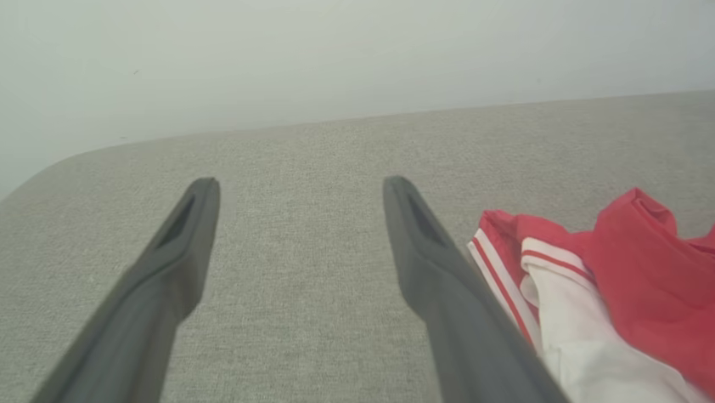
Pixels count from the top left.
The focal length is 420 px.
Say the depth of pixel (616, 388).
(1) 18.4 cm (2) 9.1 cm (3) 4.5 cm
1
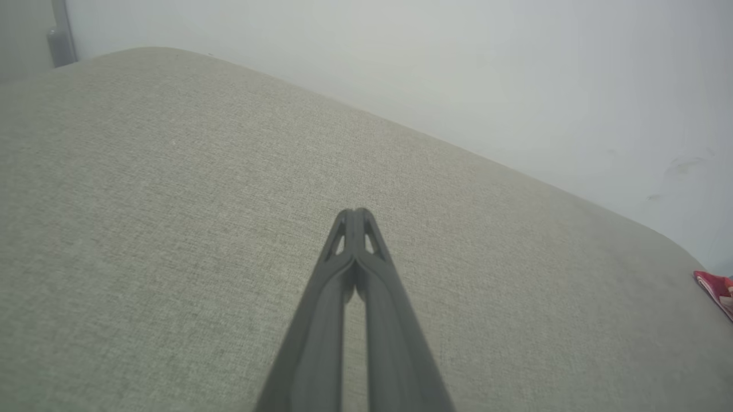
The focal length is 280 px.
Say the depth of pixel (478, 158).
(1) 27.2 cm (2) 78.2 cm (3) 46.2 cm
3
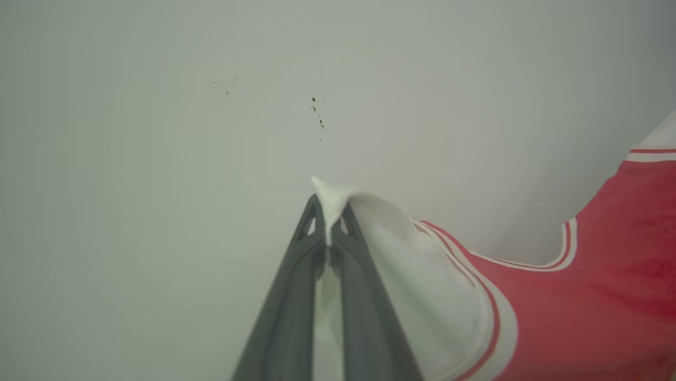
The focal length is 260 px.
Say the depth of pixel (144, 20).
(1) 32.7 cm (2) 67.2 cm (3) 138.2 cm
1
